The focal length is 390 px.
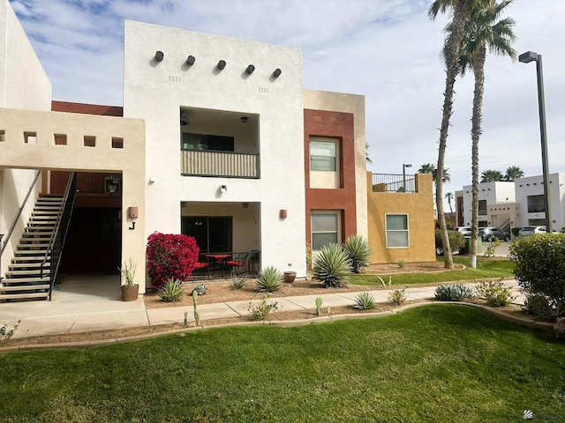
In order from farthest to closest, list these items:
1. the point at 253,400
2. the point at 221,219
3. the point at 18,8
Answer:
the point at 221,219
the point at 18,8
the point at 253,400

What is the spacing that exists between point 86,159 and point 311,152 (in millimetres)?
8808

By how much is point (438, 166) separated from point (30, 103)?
16.4 metres

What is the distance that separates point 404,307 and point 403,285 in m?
5.06

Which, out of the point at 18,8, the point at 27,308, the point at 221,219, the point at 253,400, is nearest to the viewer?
the point at 253,400

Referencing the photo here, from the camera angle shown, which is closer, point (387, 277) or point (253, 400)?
point (253, 400)

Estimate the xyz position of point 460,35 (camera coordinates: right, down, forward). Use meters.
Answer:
(7.69, -7.62, 16.67)

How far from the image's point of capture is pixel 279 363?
230 inches

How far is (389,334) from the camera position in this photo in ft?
23.3

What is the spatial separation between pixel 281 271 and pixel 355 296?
4130 mm

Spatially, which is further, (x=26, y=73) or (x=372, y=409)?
(x=26, y=73)

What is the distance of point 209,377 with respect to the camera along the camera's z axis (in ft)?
17.5

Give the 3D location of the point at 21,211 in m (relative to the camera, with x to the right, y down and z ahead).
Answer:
(-8.17, -0.01, 12.07)

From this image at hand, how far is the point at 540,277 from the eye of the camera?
782 centimetres

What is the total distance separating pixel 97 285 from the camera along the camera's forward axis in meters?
13.0

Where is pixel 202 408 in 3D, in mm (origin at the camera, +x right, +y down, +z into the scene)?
(-973, 2404, 4695)

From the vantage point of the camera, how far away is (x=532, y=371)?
6051 millimetres

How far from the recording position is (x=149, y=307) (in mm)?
9531

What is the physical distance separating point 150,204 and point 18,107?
499cm

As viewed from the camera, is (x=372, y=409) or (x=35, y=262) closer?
(x=372, y=409)

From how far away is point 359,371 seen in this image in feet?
19.2

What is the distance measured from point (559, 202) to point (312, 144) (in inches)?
1802

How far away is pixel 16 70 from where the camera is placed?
1164 centimetres
